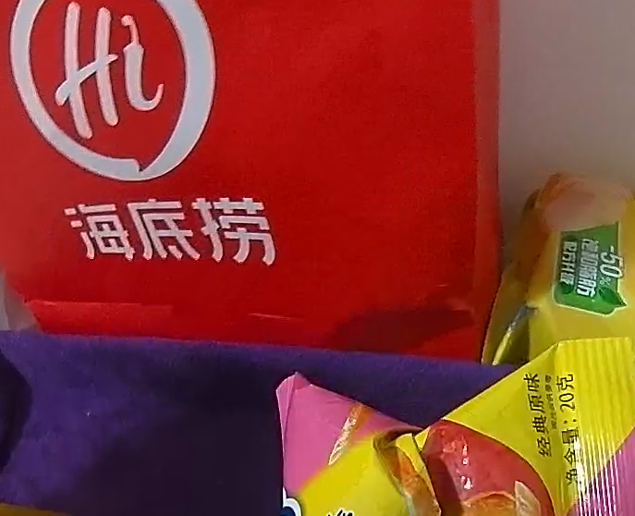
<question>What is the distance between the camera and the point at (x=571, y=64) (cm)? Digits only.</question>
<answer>24.0</answer>
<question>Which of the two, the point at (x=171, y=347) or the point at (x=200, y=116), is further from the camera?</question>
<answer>point at (x=171, y=347)</answer>
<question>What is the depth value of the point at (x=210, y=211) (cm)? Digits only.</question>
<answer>19.0</answer>
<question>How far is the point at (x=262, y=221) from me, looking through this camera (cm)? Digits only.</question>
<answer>18.5</answer>
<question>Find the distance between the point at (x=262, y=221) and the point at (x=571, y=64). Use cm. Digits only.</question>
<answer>16.4</answer>
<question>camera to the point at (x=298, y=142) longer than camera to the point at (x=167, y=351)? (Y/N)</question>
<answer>N</answer>
